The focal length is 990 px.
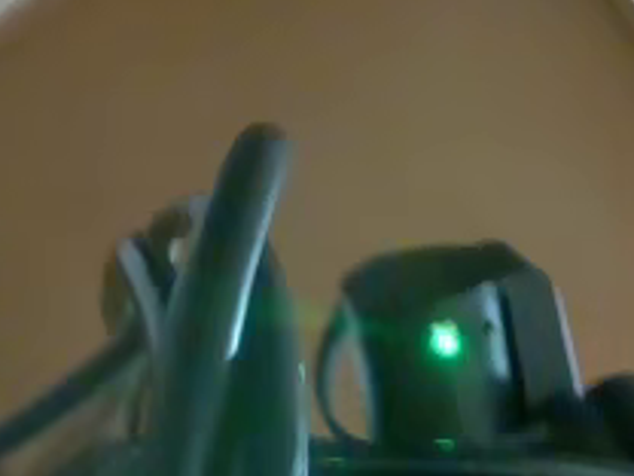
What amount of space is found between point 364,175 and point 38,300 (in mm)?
371

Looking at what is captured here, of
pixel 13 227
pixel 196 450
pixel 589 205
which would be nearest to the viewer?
pixel 196 450

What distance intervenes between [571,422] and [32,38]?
2.758 feet

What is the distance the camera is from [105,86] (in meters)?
1.033

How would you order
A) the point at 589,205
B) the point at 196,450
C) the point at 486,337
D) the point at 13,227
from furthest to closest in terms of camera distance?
the point at 13,227 → the point at 589,205 → the point at 486,337 → the point at 196,450

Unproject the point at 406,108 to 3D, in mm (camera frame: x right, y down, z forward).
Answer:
(86, -129, 982)

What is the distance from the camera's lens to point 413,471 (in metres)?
0.348

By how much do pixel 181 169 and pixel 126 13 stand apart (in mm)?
179

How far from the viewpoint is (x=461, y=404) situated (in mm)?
338

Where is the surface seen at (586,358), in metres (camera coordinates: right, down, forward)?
(0.247, 0.109, 0.962)

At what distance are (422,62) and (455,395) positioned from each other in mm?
683

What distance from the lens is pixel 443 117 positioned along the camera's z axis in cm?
97.6

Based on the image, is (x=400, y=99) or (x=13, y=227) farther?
(x=13, y=227)

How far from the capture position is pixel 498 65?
0.967 m

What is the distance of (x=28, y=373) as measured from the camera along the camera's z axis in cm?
104.5

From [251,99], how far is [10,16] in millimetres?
286

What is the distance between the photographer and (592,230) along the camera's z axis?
37.62 inches

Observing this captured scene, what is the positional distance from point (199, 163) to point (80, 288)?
0.605 feet

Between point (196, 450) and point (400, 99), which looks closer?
point (196, 450)

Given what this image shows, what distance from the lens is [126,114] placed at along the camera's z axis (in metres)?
1.029

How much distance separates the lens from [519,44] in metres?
0.964

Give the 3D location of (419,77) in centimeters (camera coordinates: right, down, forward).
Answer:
(9.8, -15.9, 98.0)
